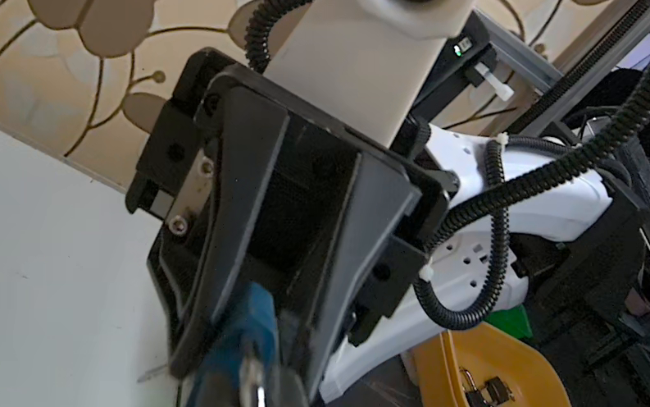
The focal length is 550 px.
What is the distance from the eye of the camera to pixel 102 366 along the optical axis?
52.9 centimetres

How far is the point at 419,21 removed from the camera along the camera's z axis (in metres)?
0.153

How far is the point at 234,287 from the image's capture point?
0.130 meters

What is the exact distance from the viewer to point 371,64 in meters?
0.176

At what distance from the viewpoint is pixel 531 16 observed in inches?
26.84

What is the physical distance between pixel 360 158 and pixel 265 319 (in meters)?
0.065

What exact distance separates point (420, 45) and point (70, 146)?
2.180 ft

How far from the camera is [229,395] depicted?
0.301 feet

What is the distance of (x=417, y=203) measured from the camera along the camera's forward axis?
20.0 centimetres

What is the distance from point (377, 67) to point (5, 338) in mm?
449

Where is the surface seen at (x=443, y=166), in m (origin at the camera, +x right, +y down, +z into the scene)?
(0.070, -0.024, 0.350)

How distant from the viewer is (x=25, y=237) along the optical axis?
0.546 meters

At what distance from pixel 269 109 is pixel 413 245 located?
2.72 inches

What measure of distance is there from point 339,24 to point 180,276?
0.290 feet

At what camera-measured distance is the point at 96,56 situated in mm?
642

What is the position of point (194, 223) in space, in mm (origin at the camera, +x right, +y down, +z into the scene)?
(-44, 5, 183)

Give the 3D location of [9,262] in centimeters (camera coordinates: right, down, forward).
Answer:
(-30.8, 5.3, 51.9)

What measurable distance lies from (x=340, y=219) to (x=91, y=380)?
1.463ft
